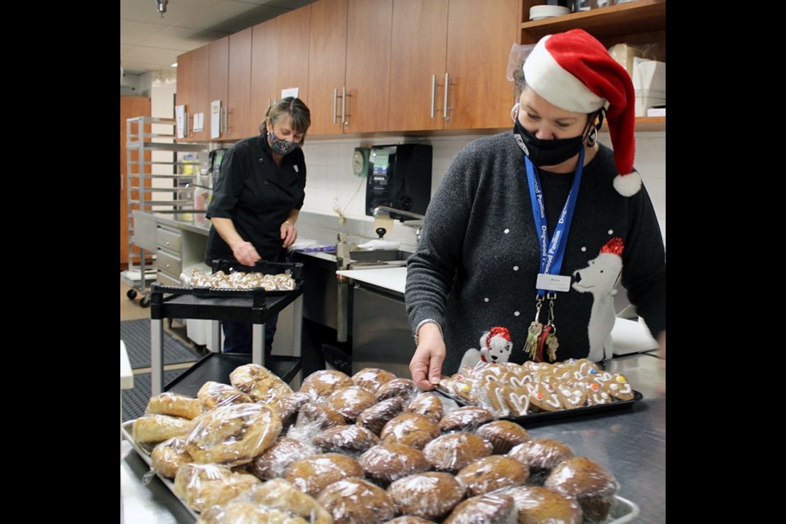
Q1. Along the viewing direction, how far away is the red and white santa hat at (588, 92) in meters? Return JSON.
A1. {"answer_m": 2.24}

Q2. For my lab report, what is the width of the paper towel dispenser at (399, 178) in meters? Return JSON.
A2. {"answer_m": 0.35}

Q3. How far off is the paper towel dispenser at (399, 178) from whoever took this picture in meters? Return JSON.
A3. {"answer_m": 4.97}

